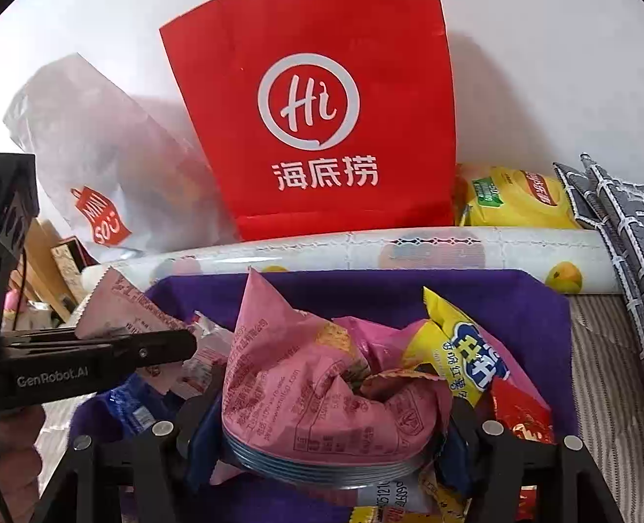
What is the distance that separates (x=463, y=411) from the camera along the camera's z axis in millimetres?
79

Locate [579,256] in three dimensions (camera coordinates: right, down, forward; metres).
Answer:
(0.215, -0.011, 0.184)

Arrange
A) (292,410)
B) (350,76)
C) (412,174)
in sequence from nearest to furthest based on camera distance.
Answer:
1. (292,410)
2. (350,76)
3. (412,174)

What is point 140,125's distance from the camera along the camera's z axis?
0.27 meters

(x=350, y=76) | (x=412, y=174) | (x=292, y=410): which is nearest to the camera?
(x=292, y=410)

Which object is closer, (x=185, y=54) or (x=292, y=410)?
(x=292, y=410)

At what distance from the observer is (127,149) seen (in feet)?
0.83

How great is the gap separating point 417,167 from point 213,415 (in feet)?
0.73

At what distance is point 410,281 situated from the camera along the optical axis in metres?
0.21

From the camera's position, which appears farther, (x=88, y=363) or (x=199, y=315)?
(x=199, y=315)

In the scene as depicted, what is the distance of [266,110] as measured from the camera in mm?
227

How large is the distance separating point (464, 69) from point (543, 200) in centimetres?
17.0

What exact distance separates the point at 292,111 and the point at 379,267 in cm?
14.4

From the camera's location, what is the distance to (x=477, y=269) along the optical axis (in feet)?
0.67

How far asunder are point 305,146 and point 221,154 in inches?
3.37

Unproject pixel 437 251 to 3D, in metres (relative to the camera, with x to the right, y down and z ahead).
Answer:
(0.087, -0.008, 0.216)

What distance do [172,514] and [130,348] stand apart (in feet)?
0.35

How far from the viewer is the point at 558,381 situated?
132 mm

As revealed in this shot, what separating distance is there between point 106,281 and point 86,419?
4.90 inches

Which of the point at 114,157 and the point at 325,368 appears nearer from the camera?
the point at 325,368

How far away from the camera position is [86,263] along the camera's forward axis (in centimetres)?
61.8

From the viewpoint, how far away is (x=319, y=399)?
8.0cm

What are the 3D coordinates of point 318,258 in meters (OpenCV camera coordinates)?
(-0.003, -0.002, 0.241)
